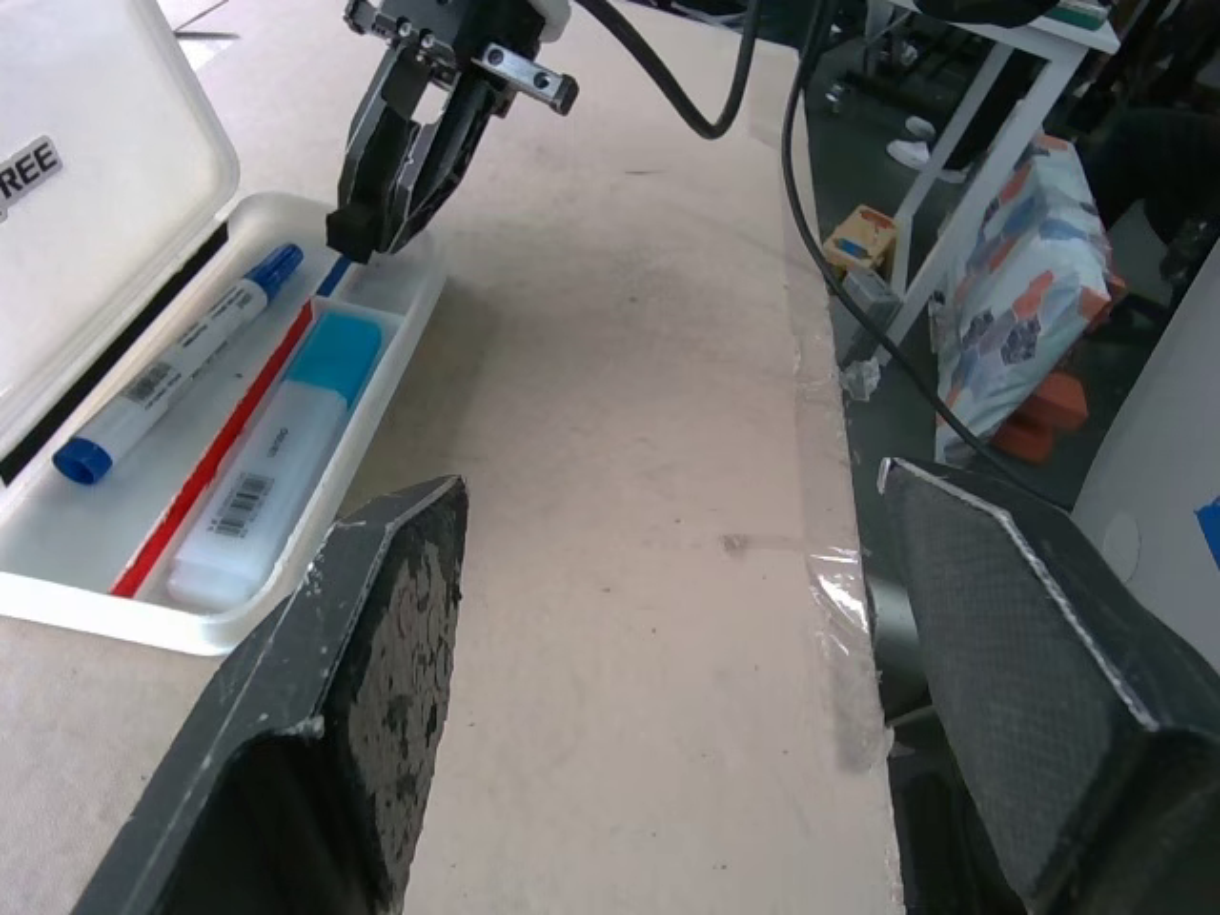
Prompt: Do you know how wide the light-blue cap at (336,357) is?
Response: 2.6 cm.

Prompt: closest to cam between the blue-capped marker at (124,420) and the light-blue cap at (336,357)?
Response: The blue-capped marker.

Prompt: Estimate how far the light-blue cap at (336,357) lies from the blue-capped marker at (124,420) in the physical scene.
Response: 6.8 cm.

